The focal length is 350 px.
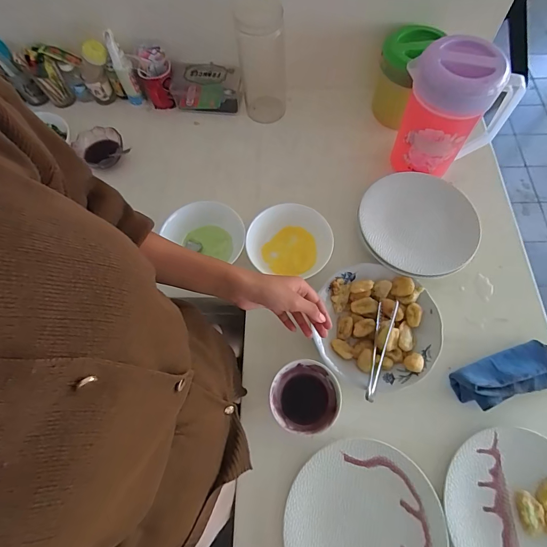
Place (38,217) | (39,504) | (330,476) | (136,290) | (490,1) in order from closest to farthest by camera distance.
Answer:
(39,504) → (38,217) → (136,290) → (330,476) → (490,1)

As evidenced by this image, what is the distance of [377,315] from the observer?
1.803 feet

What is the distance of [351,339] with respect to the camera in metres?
0.55

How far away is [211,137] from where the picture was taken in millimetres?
774

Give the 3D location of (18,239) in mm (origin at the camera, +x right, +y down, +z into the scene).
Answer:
(-143, -20, 202)

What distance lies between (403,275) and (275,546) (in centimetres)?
42.4

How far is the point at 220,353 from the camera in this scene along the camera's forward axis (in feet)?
1.57

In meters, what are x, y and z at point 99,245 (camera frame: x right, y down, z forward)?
(-0.117, -0.020, 0.240)

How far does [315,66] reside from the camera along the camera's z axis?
0.67 metres

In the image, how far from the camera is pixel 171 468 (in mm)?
359

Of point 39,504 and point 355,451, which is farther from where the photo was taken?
point 355,451

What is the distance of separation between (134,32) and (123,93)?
132 millimetres

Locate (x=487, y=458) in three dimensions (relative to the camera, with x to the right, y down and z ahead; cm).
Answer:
(30.1, 25.9, 48.4)

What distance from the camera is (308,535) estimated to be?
46.4 centimetres

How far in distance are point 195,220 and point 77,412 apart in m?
0.46

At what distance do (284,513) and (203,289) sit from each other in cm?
31.7

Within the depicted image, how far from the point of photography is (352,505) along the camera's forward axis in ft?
1.57

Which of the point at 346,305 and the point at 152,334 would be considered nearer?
the point at 152,334

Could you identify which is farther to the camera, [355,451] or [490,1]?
[490,1]

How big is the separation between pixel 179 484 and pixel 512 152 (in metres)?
2.15

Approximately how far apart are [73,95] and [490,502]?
1087 mm

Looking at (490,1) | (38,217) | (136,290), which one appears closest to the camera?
(38,217)

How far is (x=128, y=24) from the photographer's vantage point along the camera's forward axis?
2.263ft
